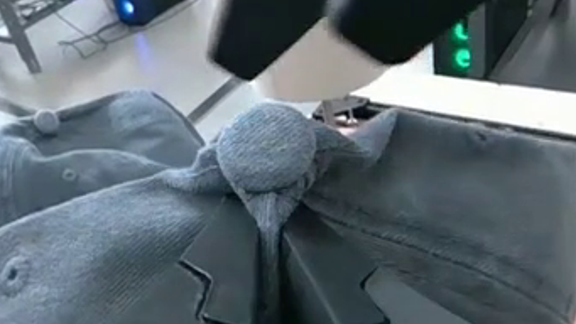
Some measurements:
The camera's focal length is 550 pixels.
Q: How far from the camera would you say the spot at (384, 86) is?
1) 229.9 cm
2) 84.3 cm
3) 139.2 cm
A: 2)
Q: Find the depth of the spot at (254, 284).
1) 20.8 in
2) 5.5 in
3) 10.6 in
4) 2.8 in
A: 4)
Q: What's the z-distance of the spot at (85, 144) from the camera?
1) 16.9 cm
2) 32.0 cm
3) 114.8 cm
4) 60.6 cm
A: 2)
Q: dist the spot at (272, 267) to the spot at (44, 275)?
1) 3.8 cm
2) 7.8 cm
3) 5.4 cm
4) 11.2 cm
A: 3)
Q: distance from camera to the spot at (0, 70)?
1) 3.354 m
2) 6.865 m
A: 1)
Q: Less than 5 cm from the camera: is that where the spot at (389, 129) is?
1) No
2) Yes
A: 1)
